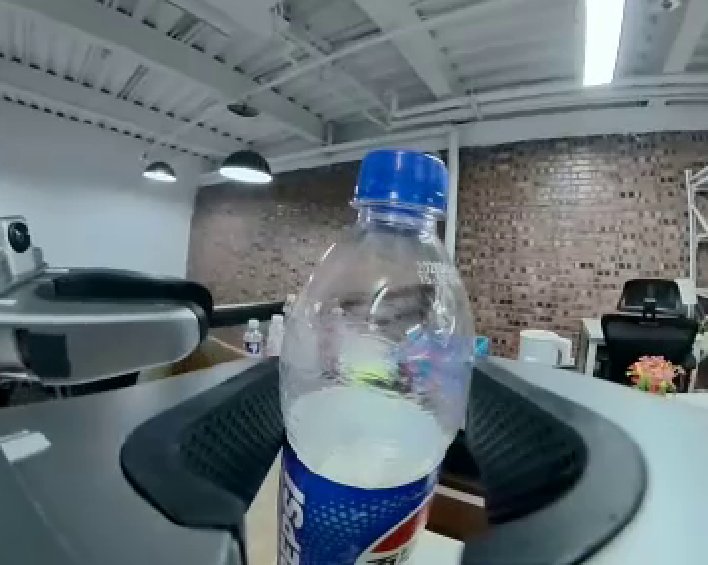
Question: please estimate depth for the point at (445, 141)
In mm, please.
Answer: 2690 millimetres

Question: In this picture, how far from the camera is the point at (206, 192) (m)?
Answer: 5.590 metres

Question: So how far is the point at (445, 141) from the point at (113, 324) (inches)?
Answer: 123.2 inches

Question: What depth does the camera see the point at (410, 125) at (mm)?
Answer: 2875 millimetres

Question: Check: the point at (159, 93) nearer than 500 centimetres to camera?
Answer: yep

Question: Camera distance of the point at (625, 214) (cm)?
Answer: 187.5 centimetres

